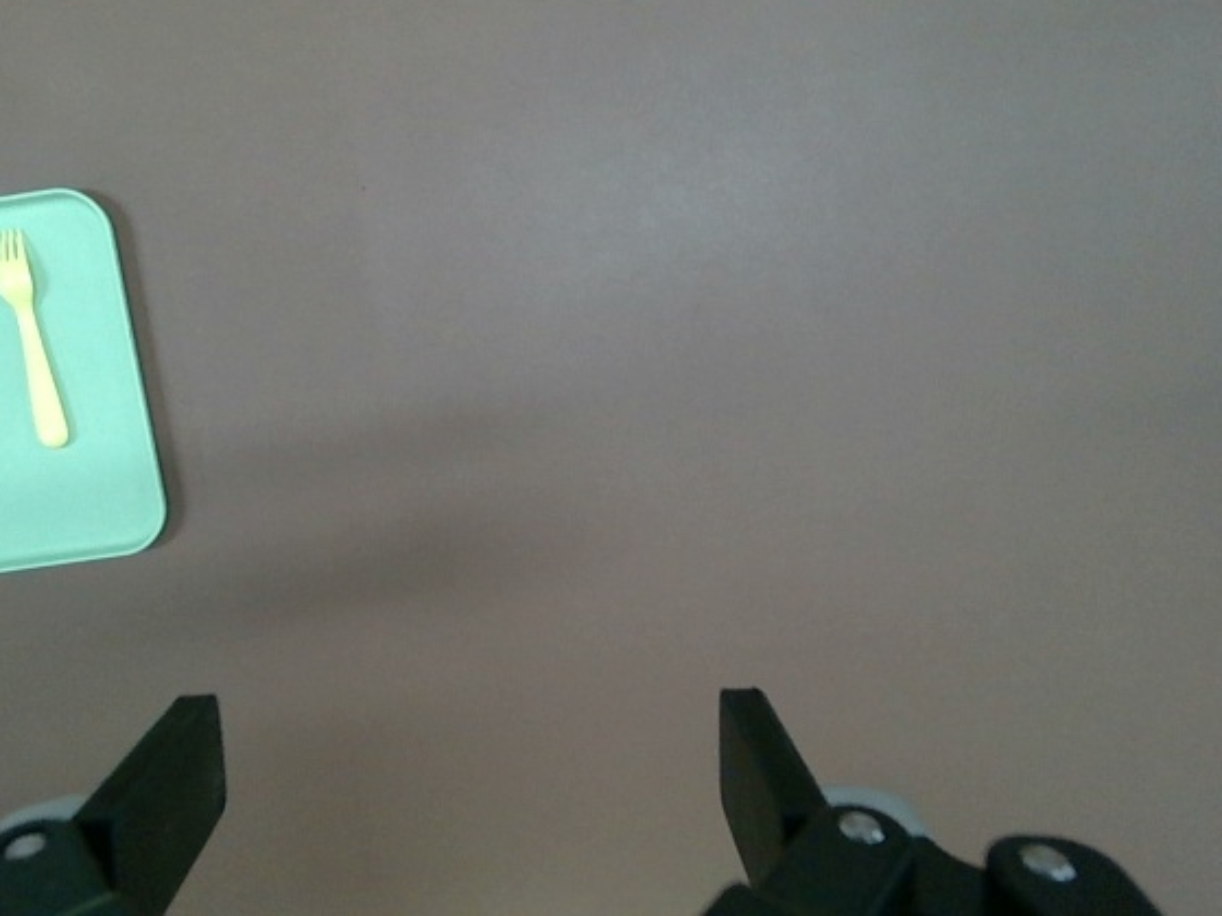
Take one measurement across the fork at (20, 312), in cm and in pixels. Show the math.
Real size ≈ 15.6 cm
Edge pixels: (2, 233), (52, 446)
Size in the image = √((52 - 2)² + (446 - 233)²) = 219 px
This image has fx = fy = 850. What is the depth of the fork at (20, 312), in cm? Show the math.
Depth = focal length · real size / size in the image = 850 · 15.6 / 219 = 60.5 cm
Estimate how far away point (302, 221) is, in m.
0.596
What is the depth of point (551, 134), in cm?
58.6
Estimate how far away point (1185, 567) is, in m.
0.617
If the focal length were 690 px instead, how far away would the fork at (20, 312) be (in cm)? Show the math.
Depth = focal length · real size / size in the image = 690 · 15.6 / 219 = 49.2 cm
